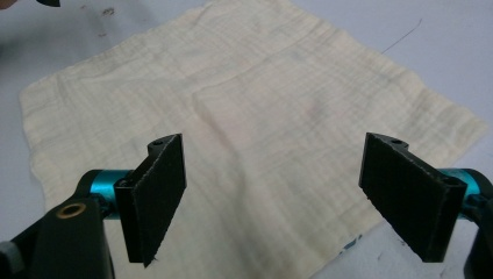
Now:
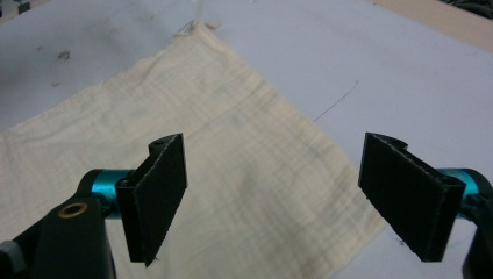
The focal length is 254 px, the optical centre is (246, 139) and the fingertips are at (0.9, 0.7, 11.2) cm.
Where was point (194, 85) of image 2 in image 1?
[248, 27]
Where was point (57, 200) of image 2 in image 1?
[115, 128]
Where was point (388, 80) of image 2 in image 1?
[457, 17]
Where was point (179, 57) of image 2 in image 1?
[229, 6]
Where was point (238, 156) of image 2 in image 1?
[304, 85]
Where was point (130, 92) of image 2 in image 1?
[182, 36]
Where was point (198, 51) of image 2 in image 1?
[248, 1]
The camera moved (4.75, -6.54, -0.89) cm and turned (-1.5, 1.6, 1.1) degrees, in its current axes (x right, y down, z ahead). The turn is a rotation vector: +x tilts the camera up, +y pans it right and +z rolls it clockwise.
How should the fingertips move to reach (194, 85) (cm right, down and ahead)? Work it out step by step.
In image 1: (248, 27)
Lens distortion: small
Without the rotation = (248, 27) rotated by (1.5, -1.6, -1.1) degrees = (239, 19)
Disparity in y = 19 - 85 = -66 px
Pixels from centre = 19 - 139 = -120 px
Depth = (focal length * move down - pixels from centre * move ahead) / disparity = (254 * (-6.54) - (-120) * (-0.89)) / (-66) = (-1661.16 - 106.8) / (-66) = -1767.96 / (-66) = 26.8 cm
Right of the camera = (x - centre x) * depth / focal length = (194 - 246) * 26.8 / 254 = -5.5 cm
Down from the camera = (y - centre y) * depth / focal length = (85 - 139) * 26.8 / 254 = -5.7 cm
Offset = (right, down, depth) - fingertips = (-5.5, -5.7, 26.8) - (0.9, 0.7, 11.2) = (-6.4, -6.4, 15.6) cm
Between the fingers? no
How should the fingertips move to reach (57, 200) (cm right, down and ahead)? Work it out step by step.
In image 1: (115, 128)
Lens distortion: small
Without the rotation = (115, 128) rotated by (1.5, -1.6, -1.1) degrees = (105, 124)
Disparity in y = 124 - 200 = -76 px
Pixels from centre = 124 - 139 = -15 px
Depth = (focal length * move down - pixels from centre * move ahead) / disparity = (254 * (-6.54) - (-15) * (-0.89)) / (-76) = (-1661.16 - 13.35) / (-76) = -1674.51 / (-76) = 22.0 cm
Right of the camera: about -16.5 cm
Down from the camera: about 5.4 cm
Offset = (right, down, depth) - fingertips = (-16.5, 5.4, 22.0) - (0.9, 0.7, 11.2) = (-17.4, 4.7, 10.8) cm
Between the fingers? no
